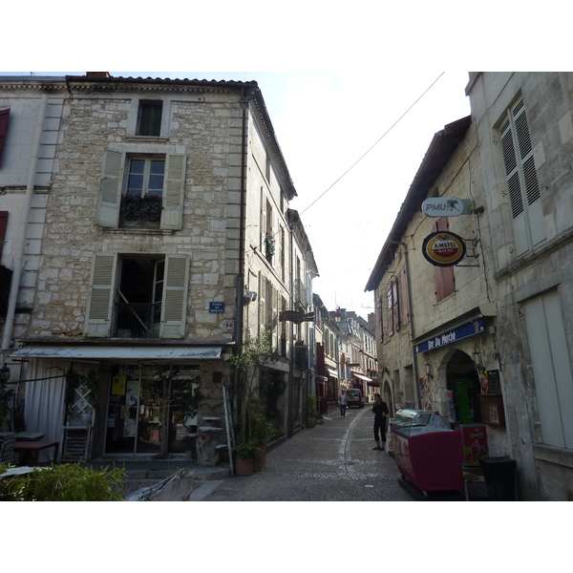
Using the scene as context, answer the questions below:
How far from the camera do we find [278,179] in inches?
603

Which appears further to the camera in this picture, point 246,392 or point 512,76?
point 246,392

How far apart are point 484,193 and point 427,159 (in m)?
2.01

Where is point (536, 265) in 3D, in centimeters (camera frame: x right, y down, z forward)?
(320, -26, 562)

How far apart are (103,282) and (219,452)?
4428 mm

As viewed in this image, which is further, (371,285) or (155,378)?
(371,285)

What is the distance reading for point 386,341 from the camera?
1788 cm

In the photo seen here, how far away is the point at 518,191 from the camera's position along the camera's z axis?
6.38 meters

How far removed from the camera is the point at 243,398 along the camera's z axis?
936cm

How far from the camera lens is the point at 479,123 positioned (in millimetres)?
7402

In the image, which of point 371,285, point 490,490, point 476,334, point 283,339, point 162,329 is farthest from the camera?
point 371,285

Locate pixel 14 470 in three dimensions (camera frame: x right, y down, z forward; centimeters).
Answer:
(-216, 146, 349)

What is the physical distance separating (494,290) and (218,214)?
6.09 meters

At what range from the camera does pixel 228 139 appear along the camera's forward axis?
34.9ft

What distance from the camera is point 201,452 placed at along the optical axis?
28.5 ft

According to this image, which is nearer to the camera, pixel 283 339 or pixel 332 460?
pixel 332 460

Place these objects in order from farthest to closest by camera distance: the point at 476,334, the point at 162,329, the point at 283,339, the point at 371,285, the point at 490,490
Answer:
the point at 371,285 > the point at 283,339 > the point at 162,329 > the point at 476,334 > the point at 490,490

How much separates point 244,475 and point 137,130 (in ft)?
27.2

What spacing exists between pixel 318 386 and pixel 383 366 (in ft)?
20.2

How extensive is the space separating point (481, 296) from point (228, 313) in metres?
5.05

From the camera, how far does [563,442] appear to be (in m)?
5.14

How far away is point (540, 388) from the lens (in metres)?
5.65

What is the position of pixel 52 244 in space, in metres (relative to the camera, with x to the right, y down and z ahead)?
(-5.30, -0.96, 9.91)
